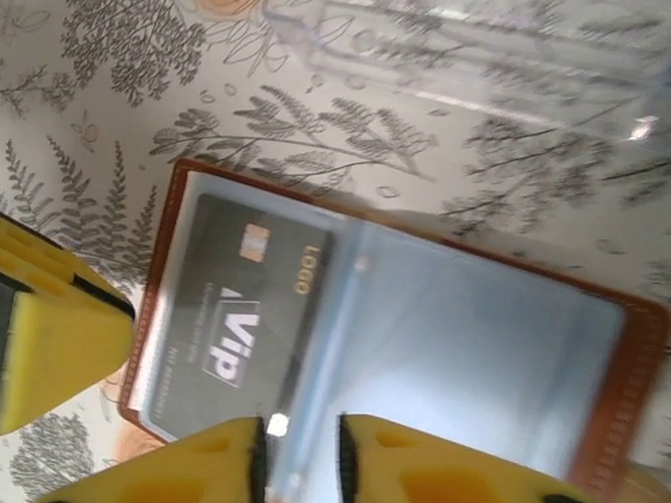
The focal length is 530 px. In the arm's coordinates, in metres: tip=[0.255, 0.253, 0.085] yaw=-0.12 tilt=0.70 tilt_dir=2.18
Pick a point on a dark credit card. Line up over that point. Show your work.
Dark credit card: pixel (234, 343)
Going straight down, the gripper lands at: (408, 377)
Error right in the picture: about -0.057 m
Error up in the picture: about 0.007 m
Picture right, in the arm's axes = (cos(yaw), sin(yaw)) = (cos(-0.12), sin(-0.12)) = (0.993, -0.120)
Picture up, in the arm's axes = (-sin(yaw), cos(yaw)) = (0.120, 0.993)
Move = error right * picture right + error up * picture up = -0.057 * (0.993, -0.120) + 0.007 * (0.120, 0.993) = (-0.056, 0.014) m
New position = tip + move = (0.255, 0.253) + (-0.056, 0.014) = (0.199, 0.267) m
Distance to move = sqrt((-0.056)^2 + 0.014^2) = 0.058 m
Lined up before the move (within 0.02 m)? 0.058 >= 0.02, so no
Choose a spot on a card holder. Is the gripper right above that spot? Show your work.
Card holder: pixel (366, 314)
Going straight down, the gripper lands at: (408, 377)
Error right in the picture: about -0.011 m
Error up in the picture: about 0.018 m
Picture right, in the arm's axes = (cos(yaw), sin(yaw)) = (cos(-0.12), sin(-0.12)) = (0.993, -0.120)
Picture up, in the arm's axes = (-sin(yaw), cos(yaw)) = (0.120, 0.993)
Move = error right * picture right + error up * picture up = -0.011 * (0.993, -0.120) + 0.018 * (0.120, 0.993) = (-0.009, 0.019) m
New position = tip + move = (0.255, 0.253) + (-0.009, 0.019) = (0.246, 0.272) m
Distance to move = sqrt((-0.009)^2 + 0.019^2) = 0.021 m
Lined up (within 0.02 m)? 0.021 >= 0.02, so no
